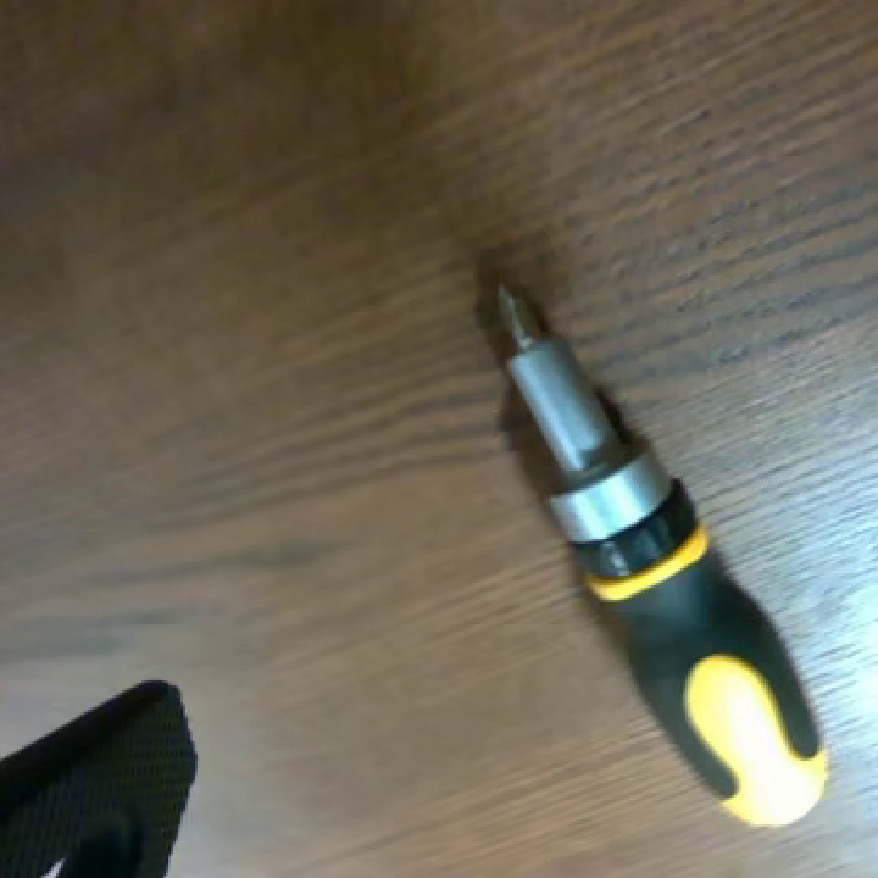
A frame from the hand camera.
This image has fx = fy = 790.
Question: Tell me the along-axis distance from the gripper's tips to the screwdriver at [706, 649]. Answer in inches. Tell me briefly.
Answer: 1.9in ahead.

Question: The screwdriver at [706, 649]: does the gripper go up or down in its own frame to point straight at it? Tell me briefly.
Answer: Go down.

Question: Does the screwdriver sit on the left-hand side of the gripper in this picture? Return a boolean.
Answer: False

